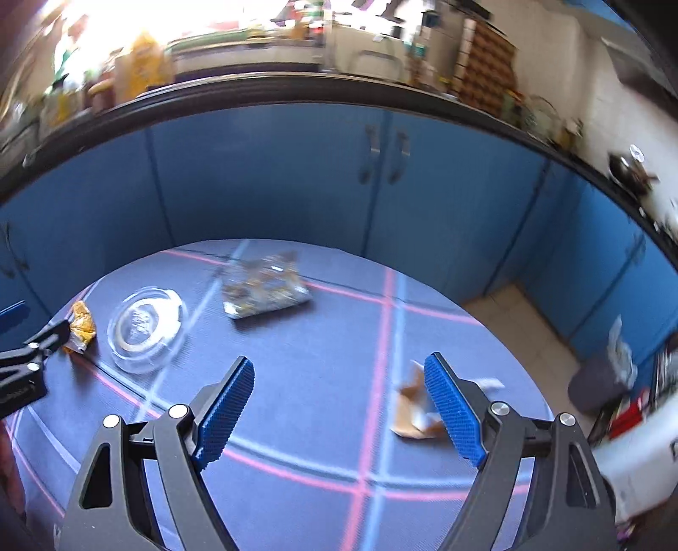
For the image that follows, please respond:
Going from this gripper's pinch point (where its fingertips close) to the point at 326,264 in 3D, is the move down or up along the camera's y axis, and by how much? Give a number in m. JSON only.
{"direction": "up", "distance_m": 0.060}

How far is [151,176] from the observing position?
0.275m

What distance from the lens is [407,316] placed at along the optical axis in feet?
0.750

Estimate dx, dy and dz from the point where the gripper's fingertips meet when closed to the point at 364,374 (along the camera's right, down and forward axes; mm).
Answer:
(18, 28, 57)

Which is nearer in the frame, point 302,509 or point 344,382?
point 302,509

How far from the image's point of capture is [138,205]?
291 millimetres

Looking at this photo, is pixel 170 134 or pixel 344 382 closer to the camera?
pixel 344 382

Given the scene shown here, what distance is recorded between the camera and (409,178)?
473 millimetres

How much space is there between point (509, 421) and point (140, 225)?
1.522 feet

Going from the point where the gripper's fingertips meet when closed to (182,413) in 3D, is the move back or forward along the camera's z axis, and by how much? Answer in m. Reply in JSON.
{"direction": "back", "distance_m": 0.062}

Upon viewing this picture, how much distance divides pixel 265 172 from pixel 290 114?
96mm

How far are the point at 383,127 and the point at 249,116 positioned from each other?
22.0 cm

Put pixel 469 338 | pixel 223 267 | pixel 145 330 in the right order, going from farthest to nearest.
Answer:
1. pixel 223 267
2. pixel 469 338
3. pixel 145 330

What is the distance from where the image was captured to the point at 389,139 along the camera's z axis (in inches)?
15.55

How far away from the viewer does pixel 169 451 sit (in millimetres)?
50

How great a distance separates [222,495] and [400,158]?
1.717 ft

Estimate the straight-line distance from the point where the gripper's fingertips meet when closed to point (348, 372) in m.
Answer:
0.062

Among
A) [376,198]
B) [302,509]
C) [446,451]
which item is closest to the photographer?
[302,509]

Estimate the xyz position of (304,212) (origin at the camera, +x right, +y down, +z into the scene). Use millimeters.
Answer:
(-59, -131, 438)

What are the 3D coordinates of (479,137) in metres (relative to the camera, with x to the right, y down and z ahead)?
(0.320, -0.342, 0.455)

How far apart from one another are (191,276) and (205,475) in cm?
18.7

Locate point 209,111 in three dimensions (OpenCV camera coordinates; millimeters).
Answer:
(-171, -234, 255)

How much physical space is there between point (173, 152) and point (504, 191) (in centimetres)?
81.5

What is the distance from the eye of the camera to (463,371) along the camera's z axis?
19.2 cm

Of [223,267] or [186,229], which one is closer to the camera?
[223,267]

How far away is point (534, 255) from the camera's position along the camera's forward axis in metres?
1.077

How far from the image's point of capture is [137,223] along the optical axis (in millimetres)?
308
